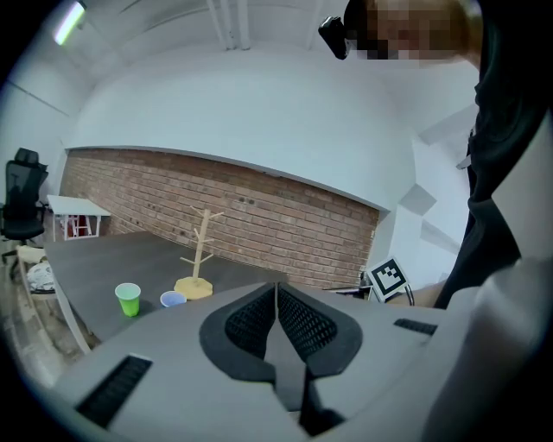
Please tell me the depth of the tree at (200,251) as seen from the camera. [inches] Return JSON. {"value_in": 18.1}
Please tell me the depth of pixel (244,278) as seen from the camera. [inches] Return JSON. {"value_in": 27.7}
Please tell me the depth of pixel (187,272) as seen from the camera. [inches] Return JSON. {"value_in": 22.2}
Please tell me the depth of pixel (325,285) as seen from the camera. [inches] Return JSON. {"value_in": 38.0}
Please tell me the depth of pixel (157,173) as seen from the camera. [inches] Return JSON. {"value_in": 34.0}
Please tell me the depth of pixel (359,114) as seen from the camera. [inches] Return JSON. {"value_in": 32.4}
